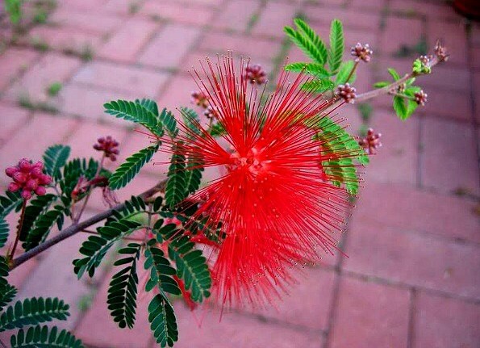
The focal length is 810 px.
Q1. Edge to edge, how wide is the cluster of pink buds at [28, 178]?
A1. 1.4 cm

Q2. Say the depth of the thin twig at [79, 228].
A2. 27.4 cm

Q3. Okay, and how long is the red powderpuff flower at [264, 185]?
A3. 7.4 cm

